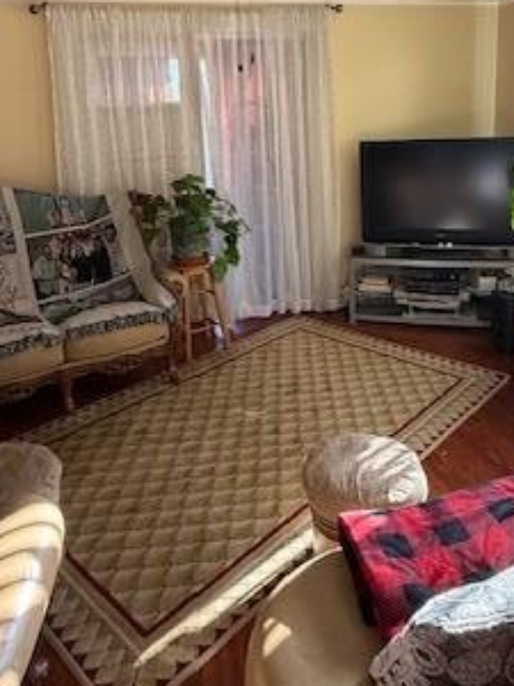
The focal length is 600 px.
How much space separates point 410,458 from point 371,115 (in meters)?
2.70

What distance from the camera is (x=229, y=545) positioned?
2.18m

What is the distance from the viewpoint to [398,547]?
1476mm

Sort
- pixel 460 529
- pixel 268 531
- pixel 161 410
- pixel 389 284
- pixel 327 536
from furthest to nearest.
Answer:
pixel 389 284
pixel 161 410
pixel 268 531
pixel 327 536
pixel 460 529

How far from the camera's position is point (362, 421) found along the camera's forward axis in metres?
2.82

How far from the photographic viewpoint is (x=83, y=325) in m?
2.99

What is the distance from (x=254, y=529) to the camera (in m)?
2.23

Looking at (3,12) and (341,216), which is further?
(341,216)

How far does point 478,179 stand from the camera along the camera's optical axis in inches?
138

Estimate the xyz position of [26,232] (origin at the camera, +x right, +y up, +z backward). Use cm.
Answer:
(-123, 62, -321)

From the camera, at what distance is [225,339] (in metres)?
3.76

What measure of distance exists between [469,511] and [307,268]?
261 centimetres

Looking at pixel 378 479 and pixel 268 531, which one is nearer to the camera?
pixel 378 479

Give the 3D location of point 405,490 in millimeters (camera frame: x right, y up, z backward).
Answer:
(415, -381, -1744)

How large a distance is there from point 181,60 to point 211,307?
1526 millimetres

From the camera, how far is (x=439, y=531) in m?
1.53

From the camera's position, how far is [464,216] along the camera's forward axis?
3605 mm

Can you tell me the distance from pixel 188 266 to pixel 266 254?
0.77 m

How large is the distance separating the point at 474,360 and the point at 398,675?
2.52 metres

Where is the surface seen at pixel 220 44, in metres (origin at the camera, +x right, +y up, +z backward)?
(-0.23, 1.84, -3.40)

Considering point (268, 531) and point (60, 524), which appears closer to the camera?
point (60, 524)

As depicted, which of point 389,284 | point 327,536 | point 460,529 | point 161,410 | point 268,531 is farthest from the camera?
point 389,284

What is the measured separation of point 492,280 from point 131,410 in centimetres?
225
